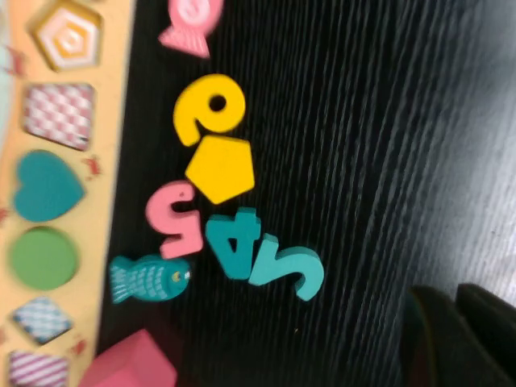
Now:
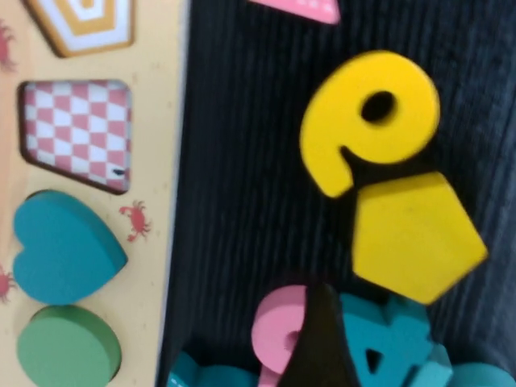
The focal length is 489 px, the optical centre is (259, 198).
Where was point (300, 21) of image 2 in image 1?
[188, 57]
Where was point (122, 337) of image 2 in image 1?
[81, 245]
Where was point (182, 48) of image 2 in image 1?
[125, 68]
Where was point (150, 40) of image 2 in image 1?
[107, 63]
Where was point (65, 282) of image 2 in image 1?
[48, 205]
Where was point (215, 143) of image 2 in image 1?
[142, 122]
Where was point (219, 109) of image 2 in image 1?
[145, 102]
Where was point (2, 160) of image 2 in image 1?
[11, 131]
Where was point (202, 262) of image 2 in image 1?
[134, 195]
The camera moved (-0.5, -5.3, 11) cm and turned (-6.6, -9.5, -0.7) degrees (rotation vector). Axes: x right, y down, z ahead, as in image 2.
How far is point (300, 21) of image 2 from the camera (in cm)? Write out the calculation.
In image 1: (188, 57)
Lens distortion: small
With the camera's turn undone = (188, 57) rotated by (6.6, 9.5, 0.7) degrees = (271, -5)
Disparity in x = 271 - 300 = -29 px
Pixels from centre = 271 - 259 = 12 px
Depth = (focal length * move right - pixels from centre * move ahead) / disparity = (489 * (-0.5) - 12 * 11) / (-29) = (-244.5 - 132) / (-29) = -376.5 / (-29) = 13.0 cm
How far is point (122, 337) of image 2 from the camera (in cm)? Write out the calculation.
In image 1: (81, 245)
Lens distortion: small
With the camera's turn undone = (81, 245) rotated by (6.6, 9.5, 0.7) degrees = (169, 186)
Disparity in y = 186 - 337 = -151 px
Pixels from centre = 186 - 198 = -12 px
Depth = (focal length * move down - pixels from centre * move ahead) / disparity = (489 * (-5.3) - (-12) * 11) / (-151) = (-2591.7 - (-132)) / (-151) = -2459.7 / (-151) = 16.3 cm
